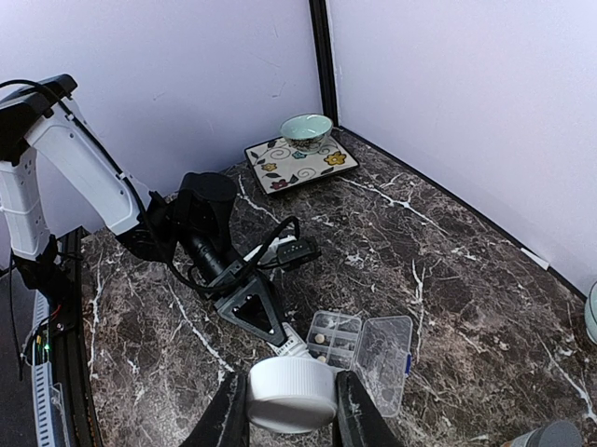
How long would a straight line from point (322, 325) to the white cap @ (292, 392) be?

approx. 35.7 cm

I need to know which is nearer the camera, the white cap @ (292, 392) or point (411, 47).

the white cap @ (292, 392)

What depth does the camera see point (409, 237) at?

approx. 50.6 cm

